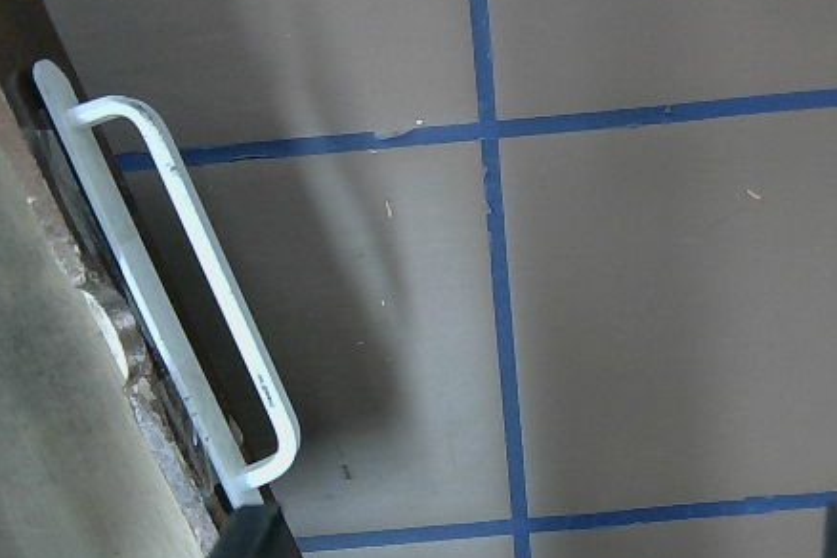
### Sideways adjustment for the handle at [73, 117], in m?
The lateral offset of the handle at [73, 117] from the gripper fingertips is 0.174 metres left.

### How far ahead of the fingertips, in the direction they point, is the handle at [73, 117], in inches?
In the gripper's forward direction, the gap from the tips to the handle at [73, 117] measures 7.7 inches.

